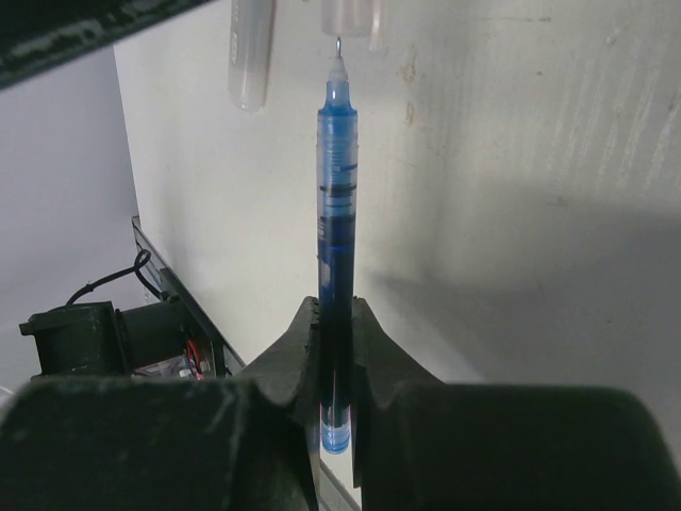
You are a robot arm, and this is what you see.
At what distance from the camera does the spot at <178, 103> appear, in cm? Roughly 33.5 cm from the viewpoint.
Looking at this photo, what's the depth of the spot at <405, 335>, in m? Its depth is about 0.153 m.
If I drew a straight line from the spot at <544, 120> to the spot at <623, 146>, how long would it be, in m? ~0.018 m
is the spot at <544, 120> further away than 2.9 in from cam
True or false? True
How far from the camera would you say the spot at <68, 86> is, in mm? Estimated at 573 mm.
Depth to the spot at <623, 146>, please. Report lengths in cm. Around 8.3 cm.
